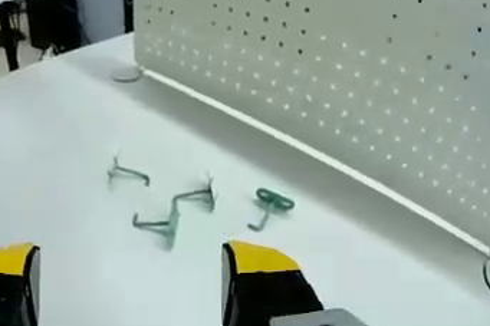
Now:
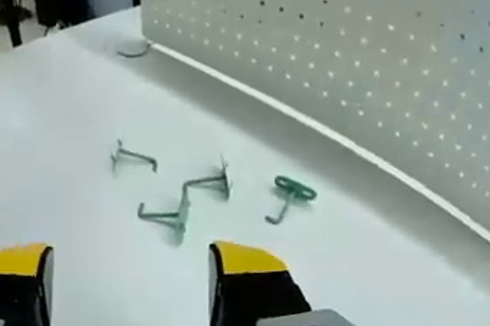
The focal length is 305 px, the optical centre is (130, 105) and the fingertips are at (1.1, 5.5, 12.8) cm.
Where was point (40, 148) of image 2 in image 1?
[42, 165]
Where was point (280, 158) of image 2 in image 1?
[261, 173]
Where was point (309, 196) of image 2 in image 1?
[288, 205]
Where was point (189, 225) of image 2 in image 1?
[179, 233]
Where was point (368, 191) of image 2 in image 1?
[342, 200]
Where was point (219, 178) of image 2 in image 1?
[205, 191]
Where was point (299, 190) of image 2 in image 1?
[278, 200]
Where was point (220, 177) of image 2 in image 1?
[206, 190]
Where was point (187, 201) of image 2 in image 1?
[177, 212]
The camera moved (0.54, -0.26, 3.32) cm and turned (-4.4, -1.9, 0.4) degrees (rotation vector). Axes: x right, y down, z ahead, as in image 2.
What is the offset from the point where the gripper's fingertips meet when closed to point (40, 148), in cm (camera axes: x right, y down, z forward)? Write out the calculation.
Same point in image 1: (42, 165)
Lens distortion: too large to triangulate
Estimated depth ≈ 32.4 cm
Right of the camera ≈ -9.8 cm
Down from the camera ≈ 4.7 cm
From the fingertips = (right, down, depth) − fingertips = (-9.8, 4.7, 32.4) − (1.1, 5.5, 12.8) = (-10.9, -0.8, 19.6) cm
Would the fingertips close on that exact spot? no
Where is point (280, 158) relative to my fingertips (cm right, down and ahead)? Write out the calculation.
Same point in image 1: (261, 173)
Lens distortion: too large to triangulate
Estimated depth ≈ 29.2 cm
Right of the camera ≈ 16.0 cm
Down from the camera ≈ 5.6 cm
From the fingertips = (right, down, depth) − fingertips = (16.0, 5.6, 29.2) − (1.1, 5.5, 12.8) = (14.9, 0.1, 16.4) cm
Would the fingertips close on that exact spot? no
